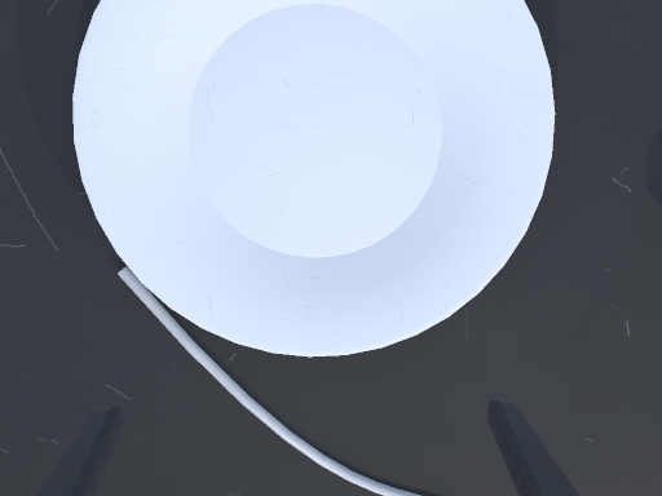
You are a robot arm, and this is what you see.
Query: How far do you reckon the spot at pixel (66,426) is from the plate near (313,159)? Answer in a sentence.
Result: Measured point to point, the spot at pixel (66,426) and the plate near (313,159) are 17.8 centimeters apart.
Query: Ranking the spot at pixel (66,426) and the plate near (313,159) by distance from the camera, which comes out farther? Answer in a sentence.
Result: Measured from the camera, the farther of the spot at pixel (66,426) and the plate near (313,159) is the spot at pixel (66,426).
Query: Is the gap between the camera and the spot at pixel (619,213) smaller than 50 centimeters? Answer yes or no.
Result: Yes
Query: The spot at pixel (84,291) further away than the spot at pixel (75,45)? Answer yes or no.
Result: Yes
